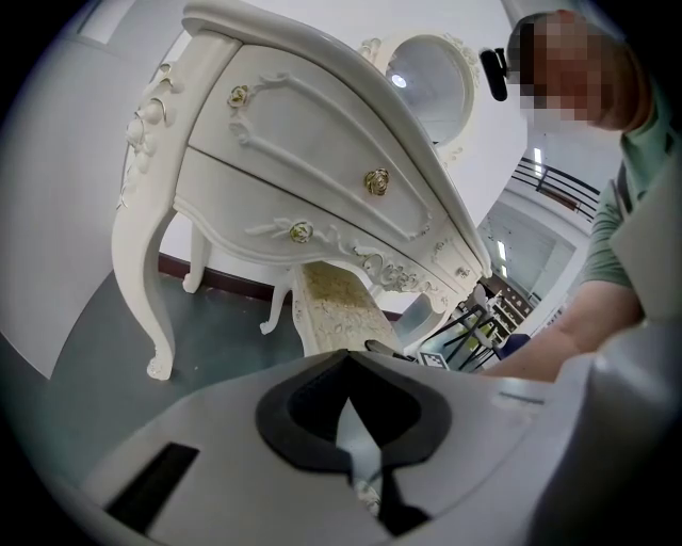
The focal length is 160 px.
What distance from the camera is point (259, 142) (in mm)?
108

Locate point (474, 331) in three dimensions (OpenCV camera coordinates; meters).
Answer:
(1.136, 0.512, 1.115)

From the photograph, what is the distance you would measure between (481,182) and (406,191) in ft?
3.443

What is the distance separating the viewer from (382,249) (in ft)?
0.888

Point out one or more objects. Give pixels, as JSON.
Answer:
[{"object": "curved leg", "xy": [149, 309]}]

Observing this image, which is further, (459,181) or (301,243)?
(459,181)

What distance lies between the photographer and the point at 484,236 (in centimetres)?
384.4

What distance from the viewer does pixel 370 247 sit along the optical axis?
0.256 m

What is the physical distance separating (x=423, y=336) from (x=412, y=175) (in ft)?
2.240

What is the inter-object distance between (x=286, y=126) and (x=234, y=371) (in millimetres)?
693

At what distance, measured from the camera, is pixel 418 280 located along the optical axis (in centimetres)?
37.4

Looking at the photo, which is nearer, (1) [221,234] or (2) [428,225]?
(1) [221,234]

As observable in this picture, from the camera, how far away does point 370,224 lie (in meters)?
0.225

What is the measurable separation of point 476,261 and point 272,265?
1.781ft

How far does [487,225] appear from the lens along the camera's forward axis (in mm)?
3369

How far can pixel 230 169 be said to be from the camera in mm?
117

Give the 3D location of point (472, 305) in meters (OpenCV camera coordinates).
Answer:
(1.179, 0.307, 1.218)

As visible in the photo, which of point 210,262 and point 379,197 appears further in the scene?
point 210,262
